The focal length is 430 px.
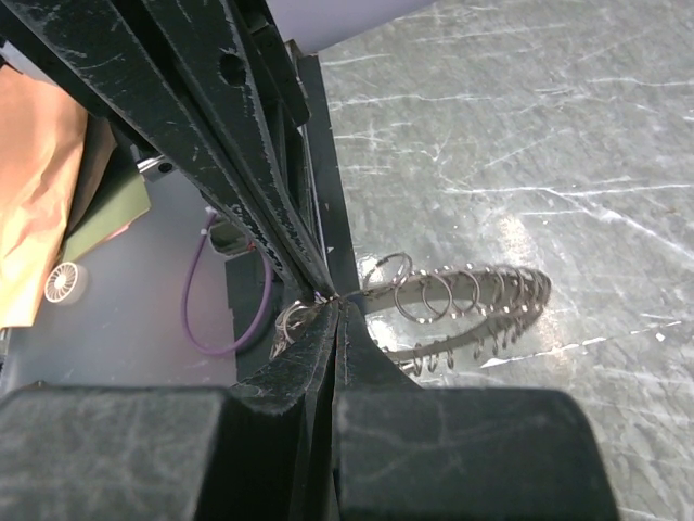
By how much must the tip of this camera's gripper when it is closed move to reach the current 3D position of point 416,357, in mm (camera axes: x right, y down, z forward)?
(66, 78, 266)

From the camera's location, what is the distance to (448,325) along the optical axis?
42.7 cm

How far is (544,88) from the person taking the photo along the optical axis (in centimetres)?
49.2

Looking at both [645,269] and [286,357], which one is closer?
[286,357]

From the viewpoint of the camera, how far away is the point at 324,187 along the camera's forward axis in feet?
1.79

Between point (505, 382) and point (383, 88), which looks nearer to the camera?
point (505, 382)

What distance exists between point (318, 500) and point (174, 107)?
111mm

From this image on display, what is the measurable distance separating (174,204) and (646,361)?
594 mm

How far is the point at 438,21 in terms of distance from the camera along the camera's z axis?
1.930 feet

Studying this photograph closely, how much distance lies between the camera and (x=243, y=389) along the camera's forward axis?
7.7cm

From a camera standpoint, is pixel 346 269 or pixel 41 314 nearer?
pixel 346 269

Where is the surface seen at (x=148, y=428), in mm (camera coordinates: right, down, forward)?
(-16, 13, 32)

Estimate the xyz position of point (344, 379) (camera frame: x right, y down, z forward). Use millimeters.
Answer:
(-2, 23, 81)

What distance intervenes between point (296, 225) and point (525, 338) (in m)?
0.32

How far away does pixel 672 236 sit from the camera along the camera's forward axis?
0.39m

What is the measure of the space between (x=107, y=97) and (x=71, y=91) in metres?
0.03

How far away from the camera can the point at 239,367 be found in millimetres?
479

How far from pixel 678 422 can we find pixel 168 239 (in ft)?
1.96

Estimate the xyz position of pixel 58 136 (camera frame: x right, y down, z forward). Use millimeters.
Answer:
(-489, -201, 693)

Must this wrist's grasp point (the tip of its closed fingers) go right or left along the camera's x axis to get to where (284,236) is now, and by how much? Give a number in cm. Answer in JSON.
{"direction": "left", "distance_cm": 1.8}

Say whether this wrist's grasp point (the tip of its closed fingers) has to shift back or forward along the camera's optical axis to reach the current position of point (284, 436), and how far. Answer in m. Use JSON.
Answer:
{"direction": "back", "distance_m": 0.102}

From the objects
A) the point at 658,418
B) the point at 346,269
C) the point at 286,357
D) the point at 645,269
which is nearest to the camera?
the point at 286,357

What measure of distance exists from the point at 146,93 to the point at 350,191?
41.0cm

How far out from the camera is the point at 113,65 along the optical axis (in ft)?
0.38

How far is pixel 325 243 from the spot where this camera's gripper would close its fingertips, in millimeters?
366

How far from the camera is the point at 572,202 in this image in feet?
1.41

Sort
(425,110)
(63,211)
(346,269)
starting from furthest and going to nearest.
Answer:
1. (63,211)
2. (425,110)
3. (346,269)
